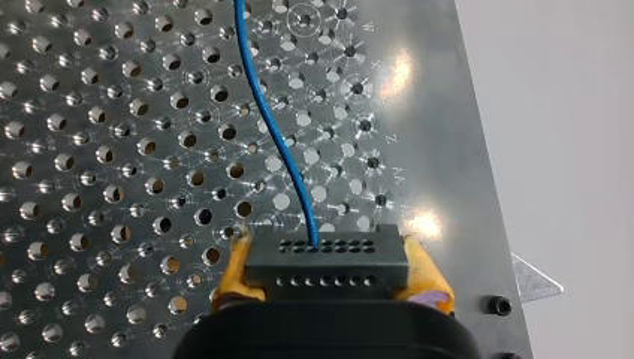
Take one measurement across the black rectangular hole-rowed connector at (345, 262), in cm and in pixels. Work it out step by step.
True span ≈ 3.7 cm
Opposite edges: (245, 265), (405, 261)
Span in the image = √((405 - 245)² + (265 - 261)²) = 160 px
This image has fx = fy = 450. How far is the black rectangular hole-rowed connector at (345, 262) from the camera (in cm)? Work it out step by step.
Depth = focal length · true span / span in the image = 450 · 3.7 / 160 = 10.4 cm
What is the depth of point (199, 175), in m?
0.230
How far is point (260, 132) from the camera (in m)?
0.230
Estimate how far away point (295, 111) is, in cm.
23.2
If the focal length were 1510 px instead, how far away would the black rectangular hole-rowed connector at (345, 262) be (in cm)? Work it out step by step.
Depth = focal length · true span / span in the image = 1510 · 3.7 / 160 = 34.9 cm
